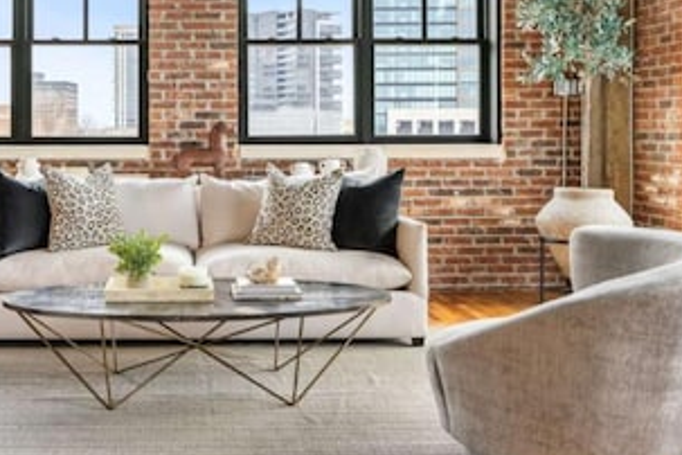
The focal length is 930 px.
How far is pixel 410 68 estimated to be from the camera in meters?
6.65

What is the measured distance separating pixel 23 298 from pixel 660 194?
417 centimetres

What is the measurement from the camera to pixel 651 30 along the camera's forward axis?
20.3 ft

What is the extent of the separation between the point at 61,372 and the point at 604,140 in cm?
400

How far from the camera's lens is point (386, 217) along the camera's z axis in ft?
16.8

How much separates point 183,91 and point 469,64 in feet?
6.73

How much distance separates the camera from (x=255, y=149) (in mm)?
6328

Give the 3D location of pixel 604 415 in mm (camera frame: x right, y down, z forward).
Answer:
(706, 505, 2751)

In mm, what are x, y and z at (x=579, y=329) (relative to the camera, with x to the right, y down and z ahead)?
(641, 273, 2716)

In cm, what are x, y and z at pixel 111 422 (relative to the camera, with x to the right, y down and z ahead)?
(-88, 74, 354)

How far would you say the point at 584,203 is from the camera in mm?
5868

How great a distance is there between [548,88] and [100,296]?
3.90 meters

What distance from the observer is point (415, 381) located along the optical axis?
14.1ft

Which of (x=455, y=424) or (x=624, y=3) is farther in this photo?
(x=624, y=3)

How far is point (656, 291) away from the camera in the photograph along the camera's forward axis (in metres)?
2.68

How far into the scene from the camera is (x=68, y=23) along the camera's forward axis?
20.3ft

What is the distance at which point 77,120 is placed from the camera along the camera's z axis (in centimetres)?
629

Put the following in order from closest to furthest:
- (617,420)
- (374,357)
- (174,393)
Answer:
(617,420), (174,393), (374,357)

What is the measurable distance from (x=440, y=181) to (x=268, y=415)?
3.19 meters

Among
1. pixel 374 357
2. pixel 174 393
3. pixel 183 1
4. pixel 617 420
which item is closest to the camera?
pixel 617 420

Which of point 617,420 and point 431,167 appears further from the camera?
point 431,167

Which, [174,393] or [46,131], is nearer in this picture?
[174,393]

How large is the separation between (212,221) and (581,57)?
2548mm
